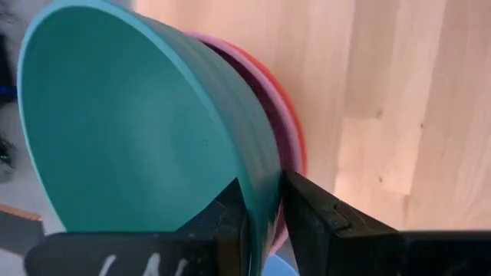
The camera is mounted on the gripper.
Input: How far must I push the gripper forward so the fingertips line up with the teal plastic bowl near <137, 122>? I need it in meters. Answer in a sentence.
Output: Looking down the gripper's axis, the fingertips are behind the teal plastic bowl near <137, 122> by 0.056m.
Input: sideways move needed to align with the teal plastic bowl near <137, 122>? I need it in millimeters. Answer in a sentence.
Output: Taken left-right from the claw, the teal plastic bowl near <137, 122> is located 81mm left.
